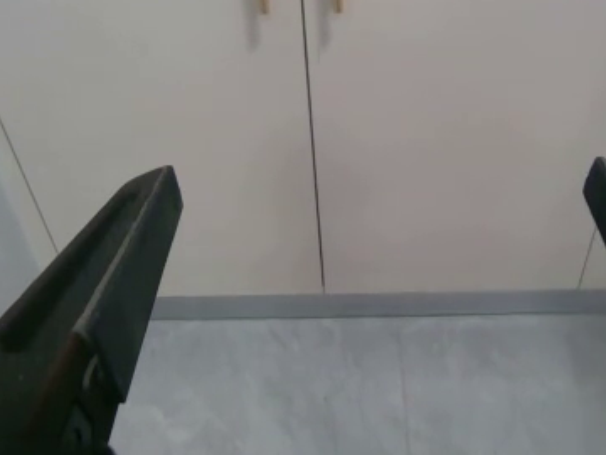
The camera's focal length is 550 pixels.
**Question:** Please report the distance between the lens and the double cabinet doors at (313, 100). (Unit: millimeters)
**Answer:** around 696 millimeters

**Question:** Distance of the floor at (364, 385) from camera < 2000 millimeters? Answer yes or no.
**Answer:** yes

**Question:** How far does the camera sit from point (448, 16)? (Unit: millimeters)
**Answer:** around 620 millimeters

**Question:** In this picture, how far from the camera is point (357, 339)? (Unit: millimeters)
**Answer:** around 975 millimeters

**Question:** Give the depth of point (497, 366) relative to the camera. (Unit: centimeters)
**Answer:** around 91.3 centimeters

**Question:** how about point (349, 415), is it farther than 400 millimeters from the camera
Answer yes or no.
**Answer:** yes

